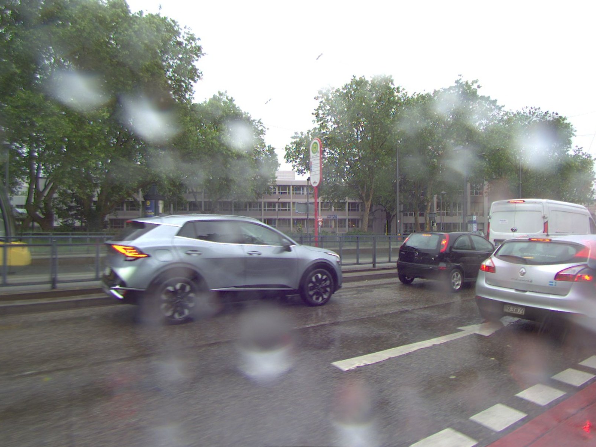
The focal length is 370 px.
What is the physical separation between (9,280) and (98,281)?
143cm

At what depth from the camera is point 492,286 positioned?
533 centimetres

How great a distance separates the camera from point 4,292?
654 cm

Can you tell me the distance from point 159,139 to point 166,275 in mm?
33434

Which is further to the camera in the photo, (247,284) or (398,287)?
(398,287)

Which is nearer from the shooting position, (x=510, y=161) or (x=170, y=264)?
(x=170, y=264)

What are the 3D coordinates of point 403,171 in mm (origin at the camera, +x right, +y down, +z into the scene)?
(18795, -8825, 64788)

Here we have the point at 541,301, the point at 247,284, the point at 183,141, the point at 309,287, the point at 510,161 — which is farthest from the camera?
the point at 510,161

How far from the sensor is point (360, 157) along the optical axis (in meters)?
42.7

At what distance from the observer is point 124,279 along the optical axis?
17.6ft

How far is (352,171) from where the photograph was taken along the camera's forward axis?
43.1m

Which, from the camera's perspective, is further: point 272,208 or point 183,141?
point 272,208

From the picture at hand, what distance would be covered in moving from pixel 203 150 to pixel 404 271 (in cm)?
2875

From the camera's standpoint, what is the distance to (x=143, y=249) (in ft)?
17.7

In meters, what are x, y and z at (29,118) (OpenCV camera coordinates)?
(-16.99, -6.36, 23.58)

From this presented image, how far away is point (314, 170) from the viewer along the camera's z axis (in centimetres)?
1074

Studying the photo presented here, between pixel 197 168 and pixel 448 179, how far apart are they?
30003 millimetres

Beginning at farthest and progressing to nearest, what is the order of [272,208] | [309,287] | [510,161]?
[272,208], [510,161], [309,287]

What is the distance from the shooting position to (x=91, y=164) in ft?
77.6

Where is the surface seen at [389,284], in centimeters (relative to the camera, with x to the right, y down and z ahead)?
(232, 150, 927)

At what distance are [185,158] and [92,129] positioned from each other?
9080 millimetres

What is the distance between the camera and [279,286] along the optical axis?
21.1 feet

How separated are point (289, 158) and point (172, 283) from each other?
1734 inches
